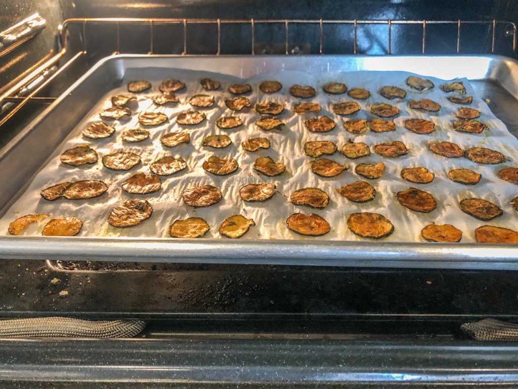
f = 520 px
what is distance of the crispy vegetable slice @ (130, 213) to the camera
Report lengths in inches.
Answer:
17.6
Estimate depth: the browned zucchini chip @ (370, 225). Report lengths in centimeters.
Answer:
43.2
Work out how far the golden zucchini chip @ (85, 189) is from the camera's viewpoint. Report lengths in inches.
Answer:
18.6
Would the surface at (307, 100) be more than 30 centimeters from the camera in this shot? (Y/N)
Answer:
Y.
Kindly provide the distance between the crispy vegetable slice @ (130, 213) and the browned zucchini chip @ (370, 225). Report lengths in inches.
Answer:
7.9
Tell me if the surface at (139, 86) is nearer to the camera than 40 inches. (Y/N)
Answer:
Y.
